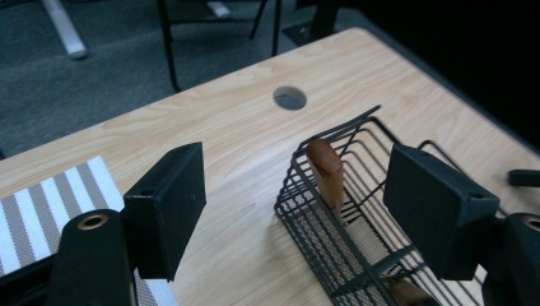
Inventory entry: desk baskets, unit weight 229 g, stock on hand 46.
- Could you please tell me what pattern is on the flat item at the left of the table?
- Grey and white stripes
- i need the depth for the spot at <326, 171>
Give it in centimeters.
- 18.5 cm
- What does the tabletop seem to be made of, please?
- Wood or wood-look laminate
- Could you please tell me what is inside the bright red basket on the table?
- The basket is actually black rather than red, and it holds a brown, elongated object.
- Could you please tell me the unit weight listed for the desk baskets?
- The listed unit weight is 229 g.
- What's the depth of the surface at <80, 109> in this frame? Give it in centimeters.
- 107.8 cm
